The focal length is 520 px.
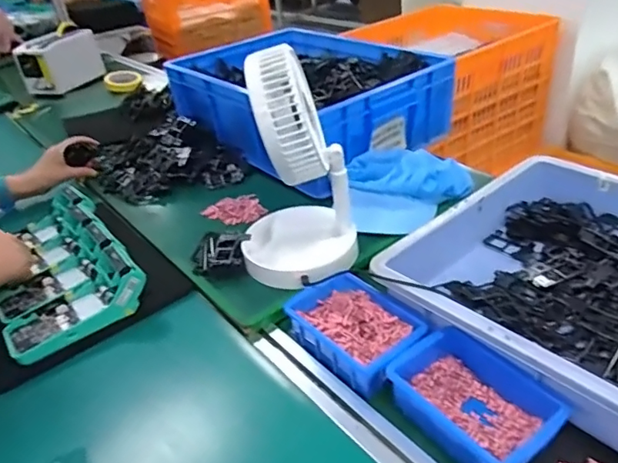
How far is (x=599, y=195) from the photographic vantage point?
0.698 metres

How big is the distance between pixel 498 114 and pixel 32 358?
3.953 feet

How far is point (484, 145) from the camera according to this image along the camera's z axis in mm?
1394

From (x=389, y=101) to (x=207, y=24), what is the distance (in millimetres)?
1966

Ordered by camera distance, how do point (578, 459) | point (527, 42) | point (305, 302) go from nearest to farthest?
point (578, 459) < point (305, 302) < point (527, 42)

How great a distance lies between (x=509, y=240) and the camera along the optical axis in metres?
0.717

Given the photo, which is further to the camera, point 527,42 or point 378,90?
point 527,42

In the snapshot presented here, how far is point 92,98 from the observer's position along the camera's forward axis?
1364mm

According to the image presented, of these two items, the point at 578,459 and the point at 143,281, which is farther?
the point at 143,281

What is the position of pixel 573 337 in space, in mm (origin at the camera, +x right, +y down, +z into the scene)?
(282, 113, 551)

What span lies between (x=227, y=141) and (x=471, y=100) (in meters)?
0.646

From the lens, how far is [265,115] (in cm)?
54.7

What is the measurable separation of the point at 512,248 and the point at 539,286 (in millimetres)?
102

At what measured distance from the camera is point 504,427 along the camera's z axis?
0.490 m

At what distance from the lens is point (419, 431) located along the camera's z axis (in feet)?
1.664

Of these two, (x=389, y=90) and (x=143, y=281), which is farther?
(x=389, y=90)

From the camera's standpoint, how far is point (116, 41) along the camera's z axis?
2080 mm

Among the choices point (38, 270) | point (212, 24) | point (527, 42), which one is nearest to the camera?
point (38, 270)

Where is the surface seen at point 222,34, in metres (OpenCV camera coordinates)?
(-0.430, -0.979, 2.619)

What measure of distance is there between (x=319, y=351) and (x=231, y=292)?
0.493 ft

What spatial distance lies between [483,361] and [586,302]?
153 millimetres

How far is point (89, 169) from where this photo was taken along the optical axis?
0.994 m

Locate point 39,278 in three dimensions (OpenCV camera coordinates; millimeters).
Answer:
(-368, 65, 730)
